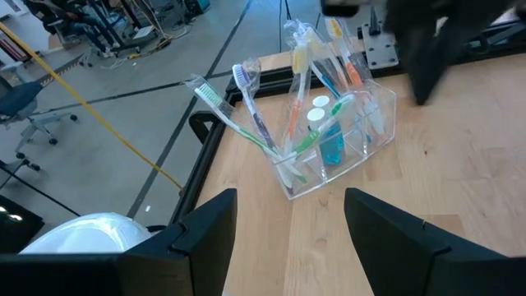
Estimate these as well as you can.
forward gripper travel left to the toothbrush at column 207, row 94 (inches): 7.8
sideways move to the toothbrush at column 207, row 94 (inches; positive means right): -2.9
